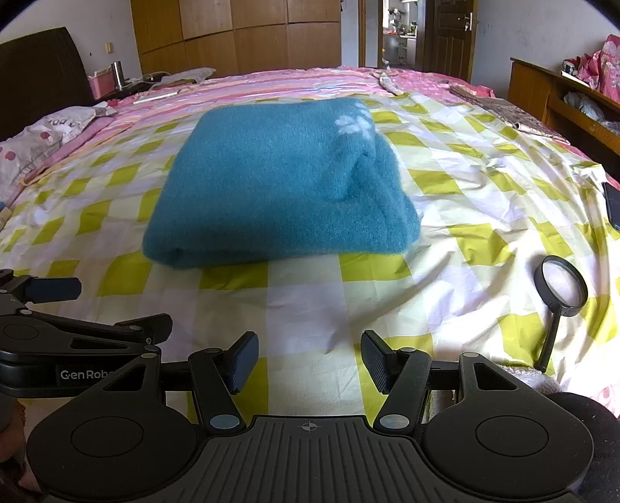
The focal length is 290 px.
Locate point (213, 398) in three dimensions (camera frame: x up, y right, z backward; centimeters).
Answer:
(-3.3, -2.5, -6.5)

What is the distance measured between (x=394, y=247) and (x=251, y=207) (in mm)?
103

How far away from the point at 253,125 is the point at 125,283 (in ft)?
0.651

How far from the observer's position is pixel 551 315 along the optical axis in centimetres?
18.0

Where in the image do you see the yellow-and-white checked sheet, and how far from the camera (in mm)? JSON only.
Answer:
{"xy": [445, 240], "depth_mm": 237}

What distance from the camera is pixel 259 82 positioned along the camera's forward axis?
2.777 feet

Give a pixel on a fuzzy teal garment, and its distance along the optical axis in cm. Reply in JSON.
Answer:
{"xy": [279, 181], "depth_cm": 22.3}

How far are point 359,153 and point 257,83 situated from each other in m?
0.860

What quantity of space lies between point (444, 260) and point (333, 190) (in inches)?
4.22

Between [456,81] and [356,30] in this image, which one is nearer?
[456,81]

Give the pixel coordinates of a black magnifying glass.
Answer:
[558,298]

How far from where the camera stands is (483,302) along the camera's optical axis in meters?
0.188

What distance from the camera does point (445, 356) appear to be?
16.6 cm

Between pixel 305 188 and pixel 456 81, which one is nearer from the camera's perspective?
pixel 305 188

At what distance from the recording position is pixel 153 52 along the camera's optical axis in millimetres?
1610

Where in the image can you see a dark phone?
(613, 204)

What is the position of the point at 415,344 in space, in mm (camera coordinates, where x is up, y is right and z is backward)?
(-49, 67, -172)

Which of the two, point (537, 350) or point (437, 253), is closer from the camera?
point (537, 350)

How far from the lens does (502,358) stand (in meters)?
0.156

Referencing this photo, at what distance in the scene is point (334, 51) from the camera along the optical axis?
6.054 feet

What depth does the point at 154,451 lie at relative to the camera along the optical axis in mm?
43
